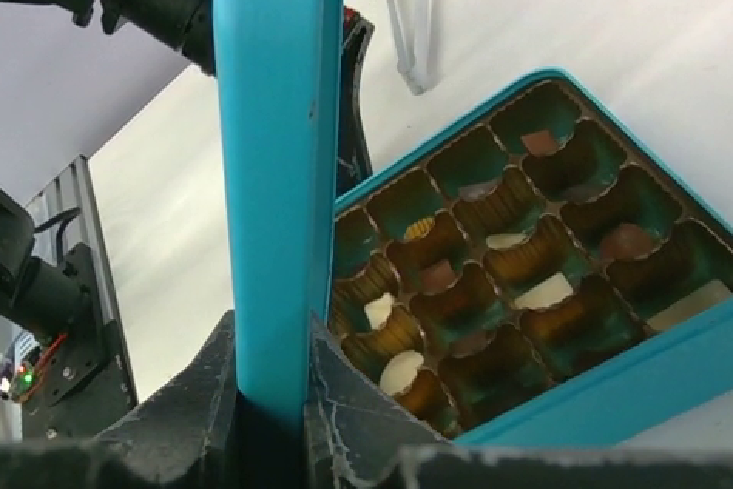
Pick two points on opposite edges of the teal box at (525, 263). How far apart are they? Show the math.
Actual span ≈ 18.1 cm
Edge pixels: (439, 134), (637, 433)
Span in pixels = √((637 - 439)² + (433 - 134)²) = 359 px
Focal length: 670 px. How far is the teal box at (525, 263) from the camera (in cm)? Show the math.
Depth = focal length × actual span / span in pixels = 670 × 18.1 / 359 = 33.8 cm
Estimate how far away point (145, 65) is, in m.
0.87
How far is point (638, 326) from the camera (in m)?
0.29
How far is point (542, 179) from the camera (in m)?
0.35
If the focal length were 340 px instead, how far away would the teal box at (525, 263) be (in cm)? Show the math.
Depth = focal length × actual span / span in pixels = 340 × 18.1 / 359 = 17.1 cm
